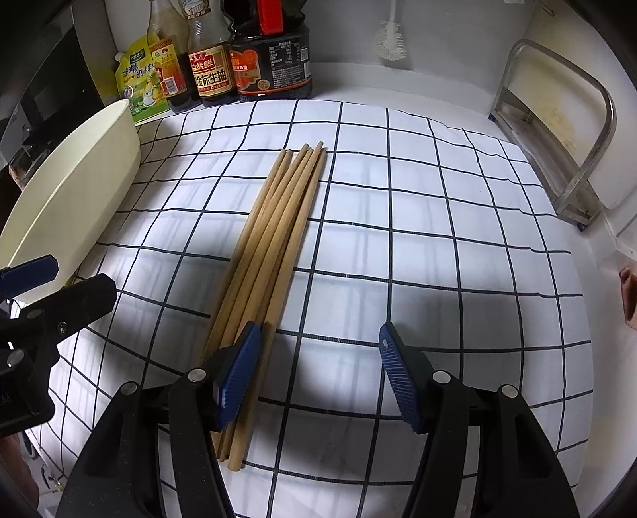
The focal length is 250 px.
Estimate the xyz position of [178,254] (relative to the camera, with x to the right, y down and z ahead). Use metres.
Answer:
(-0.102, -0.012, 0.156)

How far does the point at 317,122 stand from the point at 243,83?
126 mm

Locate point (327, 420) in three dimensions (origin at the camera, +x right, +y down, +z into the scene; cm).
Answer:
(0.4, 7.6, 10.9)

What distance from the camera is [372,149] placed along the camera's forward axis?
196 millimetres

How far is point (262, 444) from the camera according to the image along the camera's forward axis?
10.2 cm

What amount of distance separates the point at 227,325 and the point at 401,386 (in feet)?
0.320

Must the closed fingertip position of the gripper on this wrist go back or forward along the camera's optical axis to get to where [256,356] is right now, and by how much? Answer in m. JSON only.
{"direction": "back", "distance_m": 0.019}

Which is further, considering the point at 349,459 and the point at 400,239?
the point at 400,239

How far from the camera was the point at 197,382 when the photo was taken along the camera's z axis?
70 mm

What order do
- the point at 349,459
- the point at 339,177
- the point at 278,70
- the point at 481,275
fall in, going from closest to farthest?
the point at 349,459, the point at 481,275, the point at 339,177, the point at 278,70

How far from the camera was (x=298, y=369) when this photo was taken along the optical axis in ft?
0.399

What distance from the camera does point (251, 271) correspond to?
0.477ft

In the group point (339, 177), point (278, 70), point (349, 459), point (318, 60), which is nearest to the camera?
point (349, 459)

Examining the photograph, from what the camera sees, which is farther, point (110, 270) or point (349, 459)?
point (110, 270)

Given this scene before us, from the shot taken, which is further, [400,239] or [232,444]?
[400,239]

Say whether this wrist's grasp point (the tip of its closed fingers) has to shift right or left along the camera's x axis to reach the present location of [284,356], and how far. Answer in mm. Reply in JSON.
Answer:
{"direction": "left", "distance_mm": 20}

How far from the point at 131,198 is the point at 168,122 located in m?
0.123

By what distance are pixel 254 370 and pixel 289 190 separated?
0.417 feet

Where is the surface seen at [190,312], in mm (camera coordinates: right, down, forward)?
(-81, 25, 136)

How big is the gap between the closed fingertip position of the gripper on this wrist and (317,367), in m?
0.016

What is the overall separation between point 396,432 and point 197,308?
0.444 feet

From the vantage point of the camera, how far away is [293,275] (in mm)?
147

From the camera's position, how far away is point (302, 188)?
17.7cm

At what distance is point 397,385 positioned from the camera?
89 mm

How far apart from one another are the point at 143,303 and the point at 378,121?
257 millimetres

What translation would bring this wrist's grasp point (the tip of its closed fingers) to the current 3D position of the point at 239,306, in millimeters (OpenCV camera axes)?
(-47, -17, 6)

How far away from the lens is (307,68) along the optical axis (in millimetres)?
227
